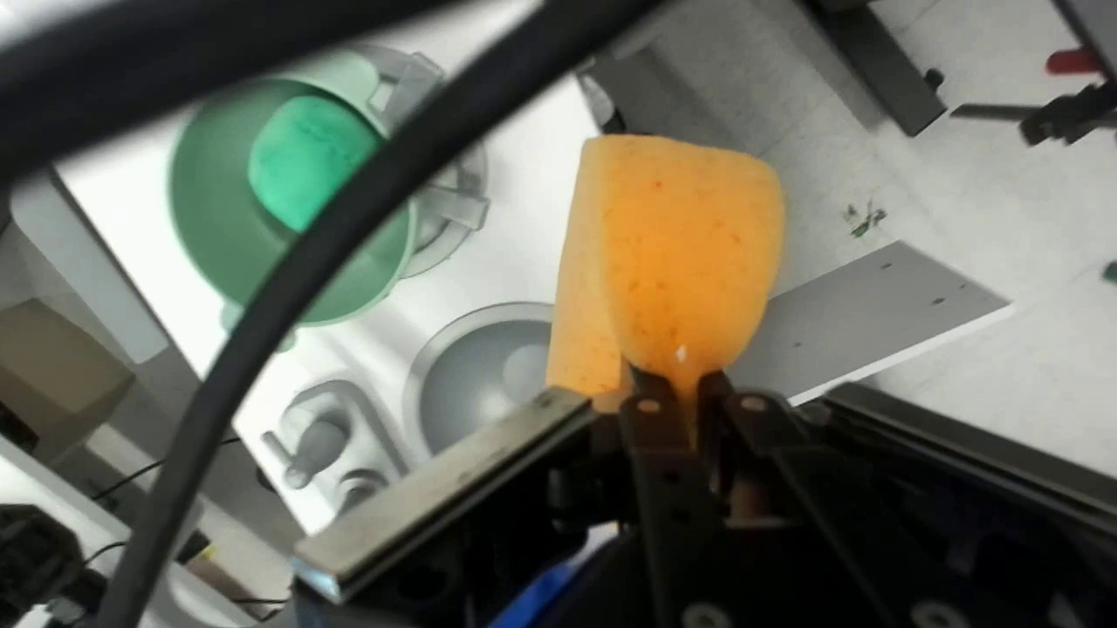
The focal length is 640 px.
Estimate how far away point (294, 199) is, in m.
0.280
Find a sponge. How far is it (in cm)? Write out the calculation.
Position in the image: (316, 142)
Opposite edges: (261, 202), (347, 105)
Size in pixels = √((347 − 261)² + (202 − 105)²) = 130 px
Actual size ≈ 5.7 cm
Depth = focal length × actual size / size in pixels = 640 × 5.7 / 130 = 28.1 cm
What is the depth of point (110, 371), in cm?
152.3
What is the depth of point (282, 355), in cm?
41.0
